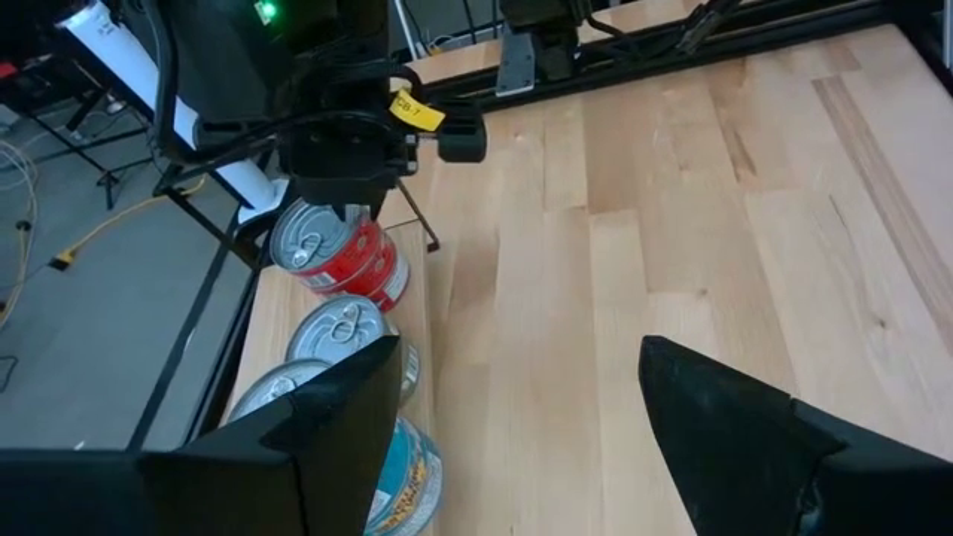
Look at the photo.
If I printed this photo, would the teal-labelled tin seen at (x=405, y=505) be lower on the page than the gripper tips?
yes

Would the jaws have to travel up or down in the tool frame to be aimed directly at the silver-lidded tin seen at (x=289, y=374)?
down

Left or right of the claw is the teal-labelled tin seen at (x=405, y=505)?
left

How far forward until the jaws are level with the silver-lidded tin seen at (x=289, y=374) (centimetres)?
14.6

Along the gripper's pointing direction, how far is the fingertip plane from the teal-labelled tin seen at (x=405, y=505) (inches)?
5.4

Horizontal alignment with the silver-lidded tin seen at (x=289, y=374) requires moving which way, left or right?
left

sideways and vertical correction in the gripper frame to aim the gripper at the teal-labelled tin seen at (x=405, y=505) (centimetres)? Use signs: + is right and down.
[-5.8, 18.7]

